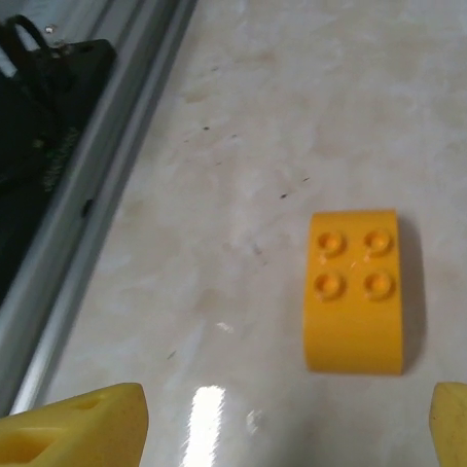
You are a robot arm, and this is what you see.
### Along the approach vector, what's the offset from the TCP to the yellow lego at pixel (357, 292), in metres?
0.046 m

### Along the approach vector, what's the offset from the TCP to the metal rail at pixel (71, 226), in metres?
0.121 m

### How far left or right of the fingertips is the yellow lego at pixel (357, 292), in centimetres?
2.3 cm to the right

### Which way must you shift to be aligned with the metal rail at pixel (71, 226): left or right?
left

